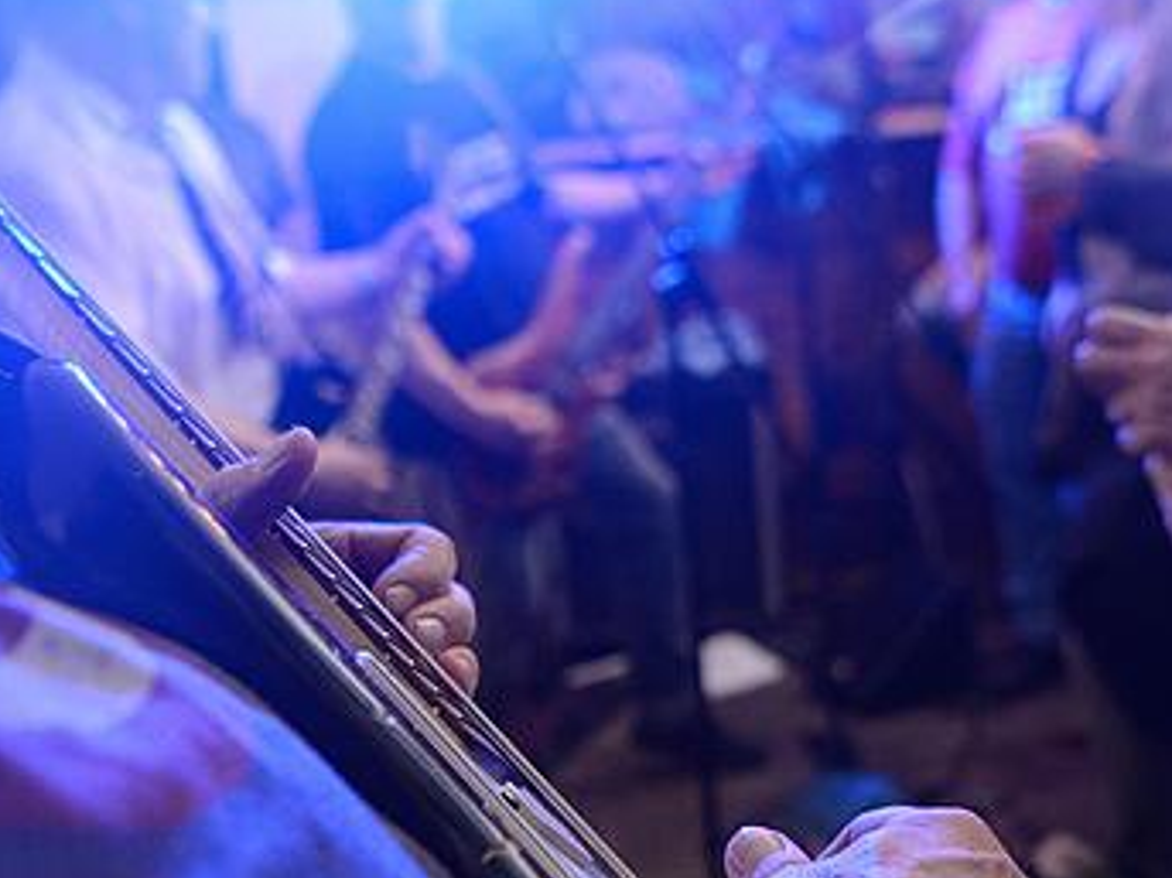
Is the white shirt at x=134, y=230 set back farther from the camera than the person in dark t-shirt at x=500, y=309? Nope.
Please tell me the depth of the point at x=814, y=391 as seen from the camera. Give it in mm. About 4281 millimetres.
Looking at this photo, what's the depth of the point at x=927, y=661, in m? About 3.690 metres.
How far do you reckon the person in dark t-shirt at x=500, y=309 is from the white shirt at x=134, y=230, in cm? About 94.9 centimetres.
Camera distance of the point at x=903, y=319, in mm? About 4262 millimetres.
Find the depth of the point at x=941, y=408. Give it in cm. About 432.5 centimetres.
